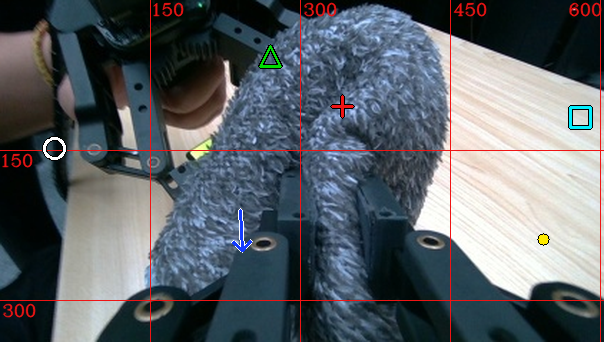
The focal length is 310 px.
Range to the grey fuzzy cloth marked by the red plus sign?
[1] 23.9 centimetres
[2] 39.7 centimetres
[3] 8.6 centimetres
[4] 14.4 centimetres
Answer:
[3] 8.6 centimetres
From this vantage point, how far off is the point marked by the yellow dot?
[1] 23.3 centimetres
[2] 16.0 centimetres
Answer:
[1] 23.3 centimetres
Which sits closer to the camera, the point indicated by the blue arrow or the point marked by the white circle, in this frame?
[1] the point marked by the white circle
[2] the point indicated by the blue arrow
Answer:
[2] the point indicated by the blue arrow
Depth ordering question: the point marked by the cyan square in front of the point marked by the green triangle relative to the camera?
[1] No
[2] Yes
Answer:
[1] No
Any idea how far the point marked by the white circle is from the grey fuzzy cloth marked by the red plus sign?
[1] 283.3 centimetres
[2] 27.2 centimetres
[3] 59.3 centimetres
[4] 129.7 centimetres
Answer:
[2] 27.2 centimetres
